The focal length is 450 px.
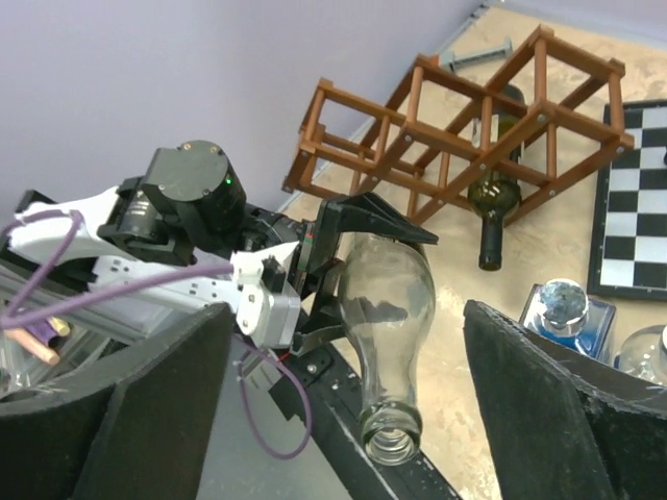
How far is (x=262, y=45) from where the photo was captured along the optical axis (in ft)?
2.556

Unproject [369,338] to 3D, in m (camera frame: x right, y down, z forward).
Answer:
(0.022, 0.055, 0.279)

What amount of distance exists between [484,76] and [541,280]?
17.09 inches

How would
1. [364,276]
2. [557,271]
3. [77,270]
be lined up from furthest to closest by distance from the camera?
1. [557,271]
2. [77,270]
3. [364,276]

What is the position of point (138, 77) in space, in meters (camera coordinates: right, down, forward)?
(-0.299, -0.264, 0.701)

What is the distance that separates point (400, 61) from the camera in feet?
3.149

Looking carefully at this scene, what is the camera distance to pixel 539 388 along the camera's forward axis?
3.63 inches

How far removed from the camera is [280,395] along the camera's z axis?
2.379 feet

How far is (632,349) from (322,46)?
2.315 feet

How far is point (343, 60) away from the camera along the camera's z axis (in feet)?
2.897

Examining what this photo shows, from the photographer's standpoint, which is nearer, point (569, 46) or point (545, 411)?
point (545, 411)

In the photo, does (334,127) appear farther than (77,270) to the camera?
Yes

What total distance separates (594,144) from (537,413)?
2.337 ft

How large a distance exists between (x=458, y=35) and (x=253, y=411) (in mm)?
854

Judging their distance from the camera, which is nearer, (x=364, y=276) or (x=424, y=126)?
(x=364, y=276)

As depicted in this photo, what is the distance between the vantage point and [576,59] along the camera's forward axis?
523mm

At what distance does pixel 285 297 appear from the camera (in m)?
0.310

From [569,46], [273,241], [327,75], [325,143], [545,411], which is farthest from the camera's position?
[327,75]

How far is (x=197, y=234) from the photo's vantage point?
38.2 cm

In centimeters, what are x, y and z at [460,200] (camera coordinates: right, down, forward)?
(18.6, -7.2, 65.9)

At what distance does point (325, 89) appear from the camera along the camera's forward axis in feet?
2.156

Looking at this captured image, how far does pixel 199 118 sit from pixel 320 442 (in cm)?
56.4

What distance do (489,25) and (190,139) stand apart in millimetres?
636
